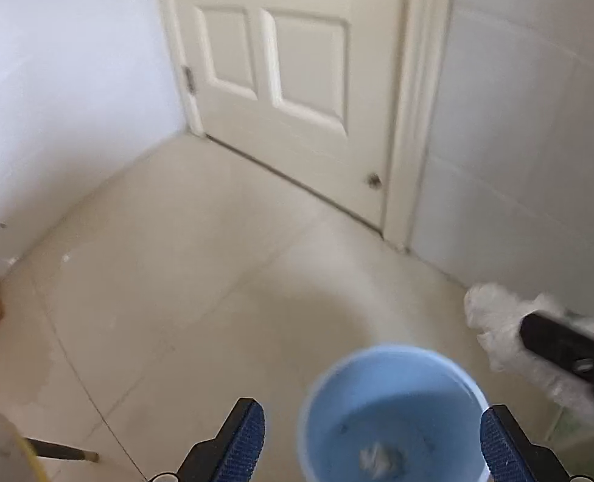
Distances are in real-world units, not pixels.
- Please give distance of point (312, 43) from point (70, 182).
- 97.1 centimeters
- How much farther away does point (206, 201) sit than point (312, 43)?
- 38.3 centimeters
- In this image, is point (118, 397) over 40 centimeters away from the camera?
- Yes
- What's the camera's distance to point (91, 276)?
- 108.4 centimeters
